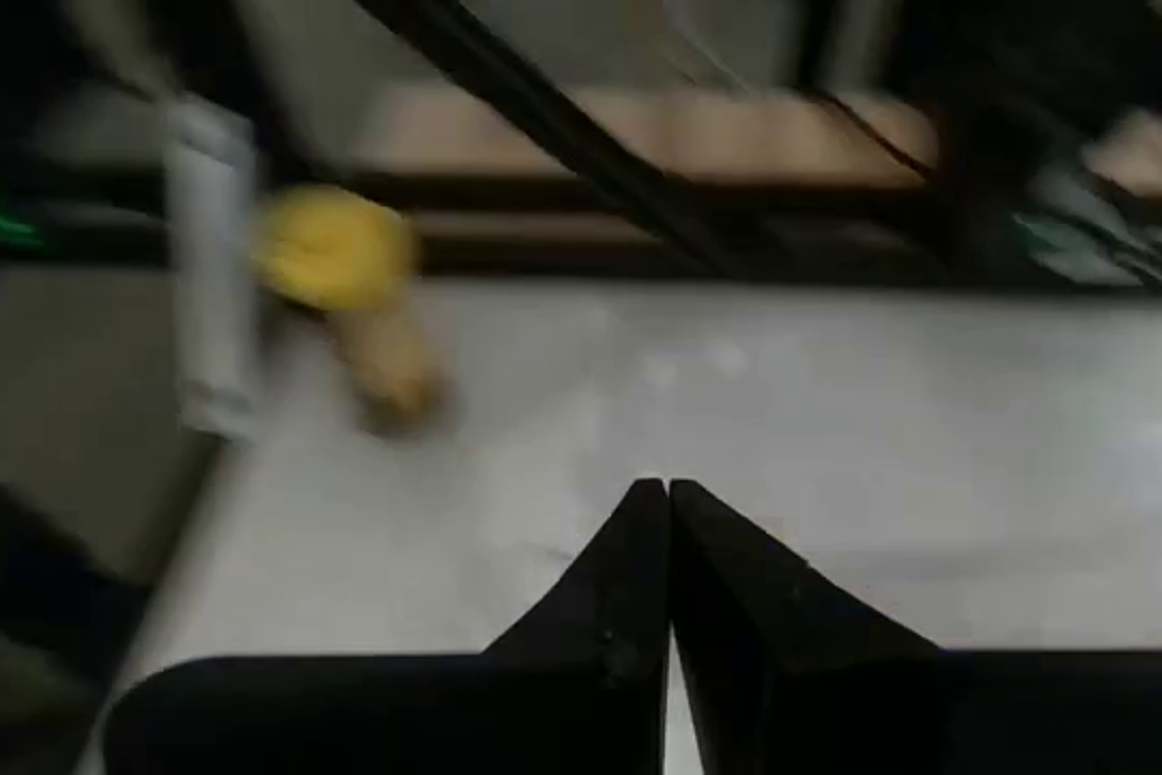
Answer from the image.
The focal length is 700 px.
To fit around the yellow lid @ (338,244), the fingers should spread 5.3 cm.
